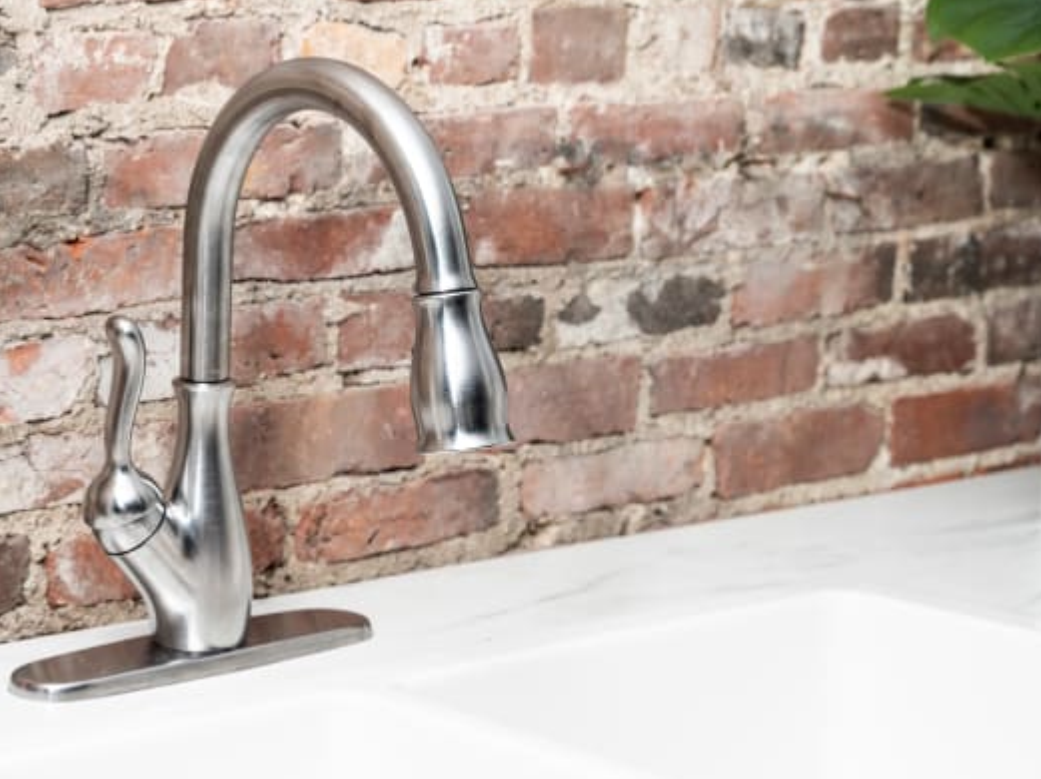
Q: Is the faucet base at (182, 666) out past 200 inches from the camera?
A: no
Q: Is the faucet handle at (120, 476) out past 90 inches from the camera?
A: no
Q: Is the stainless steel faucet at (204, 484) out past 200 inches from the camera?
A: no
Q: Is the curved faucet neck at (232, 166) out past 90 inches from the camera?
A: no
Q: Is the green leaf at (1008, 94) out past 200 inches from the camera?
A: no
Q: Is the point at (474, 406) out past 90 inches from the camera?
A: no
